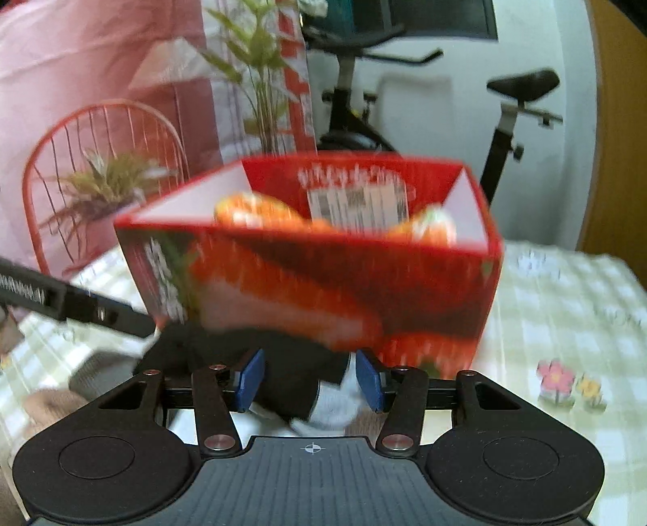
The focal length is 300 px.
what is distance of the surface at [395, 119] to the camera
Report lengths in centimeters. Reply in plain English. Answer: In this image, the depth of the surface at [395, 119] is roughly 114.1 cm.
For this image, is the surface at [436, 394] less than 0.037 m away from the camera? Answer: no
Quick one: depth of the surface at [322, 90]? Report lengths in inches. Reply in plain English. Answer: Looking through the camera, the surface at [322, 90] is about 40.8 in away.
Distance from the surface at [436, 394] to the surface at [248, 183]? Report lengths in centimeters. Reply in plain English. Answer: Between the surface at [248, 183] and the surface at [436, 394], the distance is 40.3 cm.
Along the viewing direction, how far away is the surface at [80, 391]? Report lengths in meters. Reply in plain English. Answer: The range from the camera to the surface at [80, 391] is 0.196 m.
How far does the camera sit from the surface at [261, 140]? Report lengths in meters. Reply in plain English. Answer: The camera is separated from the surface at [261, 140] by 0.834 m.
